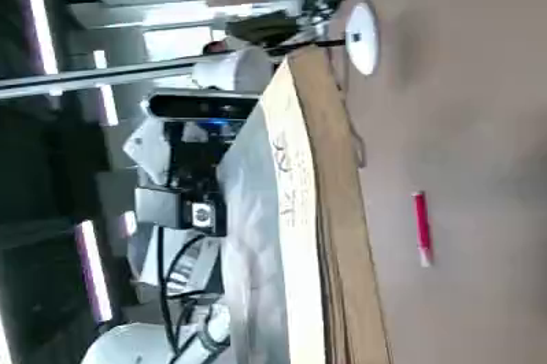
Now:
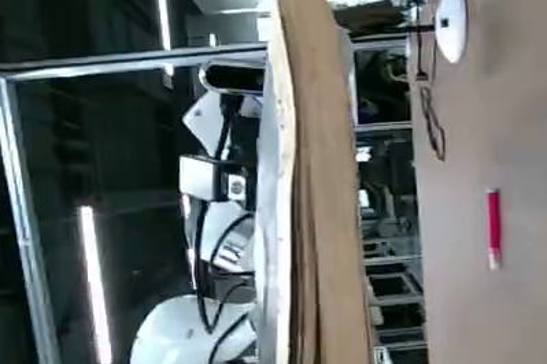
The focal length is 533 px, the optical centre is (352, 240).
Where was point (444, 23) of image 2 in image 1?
[356, 38]
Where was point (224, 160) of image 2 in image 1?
[176, 188]
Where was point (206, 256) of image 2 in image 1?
[158, 281]
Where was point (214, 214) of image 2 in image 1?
[168, 240]
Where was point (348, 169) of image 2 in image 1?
moved
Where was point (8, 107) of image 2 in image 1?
out of view
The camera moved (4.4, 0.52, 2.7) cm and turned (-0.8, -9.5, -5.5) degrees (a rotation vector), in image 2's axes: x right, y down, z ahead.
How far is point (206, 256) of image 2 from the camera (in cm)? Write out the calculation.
Same point in image 1: (158, 281)
Lens distortion: small
Without the rotation = (158, 281) rotated by (0.8, 9.5, 5.5) degrees = (251, 258)
Disparity in x = 251 − 206 = 45 px
Pixels from centre = 251 − 352 = -101 px
Depth = (focal length × move right − pixels from centre × move ahead) ÷ disparity = (533 × 4.4 − (-101) × 2.7) ÷ 45 = (2345.2 − (-272.7)) ÷ 45 = 2617.9 ÷ 45 = 58.2 cm
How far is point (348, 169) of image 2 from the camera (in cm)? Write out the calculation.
Same point in image 1: it moved, so can't triangulate
Estimated depth ≈ 14.3 cm
